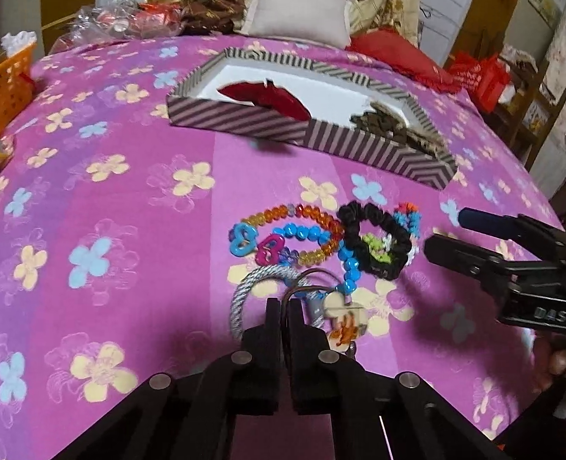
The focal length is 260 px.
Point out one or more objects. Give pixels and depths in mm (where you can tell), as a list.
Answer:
- pale pendant (344,320): 145 mm
- silver rope bangle (242,294)
- striped open box (242,123): 242 mm
- orange bead bracelet (318,218)
- black scrunchie (373,239)
- thin brown cord (307,288)

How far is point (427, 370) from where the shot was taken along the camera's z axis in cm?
14.2

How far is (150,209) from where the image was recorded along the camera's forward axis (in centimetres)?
18.1

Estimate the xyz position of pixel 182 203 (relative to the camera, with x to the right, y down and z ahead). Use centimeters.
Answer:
(-7.7, -2.1, 18.9)

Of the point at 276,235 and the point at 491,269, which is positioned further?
the point at 276,235

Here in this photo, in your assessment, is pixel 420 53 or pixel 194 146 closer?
pixel 194 146

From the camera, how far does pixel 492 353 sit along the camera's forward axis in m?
0.15

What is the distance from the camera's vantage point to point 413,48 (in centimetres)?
69.7

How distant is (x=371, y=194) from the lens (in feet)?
0.78

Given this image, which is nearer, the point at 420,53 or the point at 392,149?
the point at 392,149

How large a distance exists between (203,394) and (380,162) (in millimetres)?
264

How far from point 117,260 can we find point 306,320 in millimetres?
132

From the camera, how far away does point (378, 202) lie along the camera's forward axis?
0.23 meters

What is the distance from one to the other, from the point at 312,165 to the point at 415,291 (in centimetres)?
14.8

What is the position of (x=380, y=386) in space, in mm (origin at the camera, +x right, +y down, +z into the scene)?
(31, 49, 67)

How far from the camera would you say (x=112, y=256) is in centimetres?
15.1

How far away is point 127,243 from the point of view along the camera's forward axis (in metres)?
0.16

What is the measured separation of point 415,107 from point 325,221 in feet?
1.06
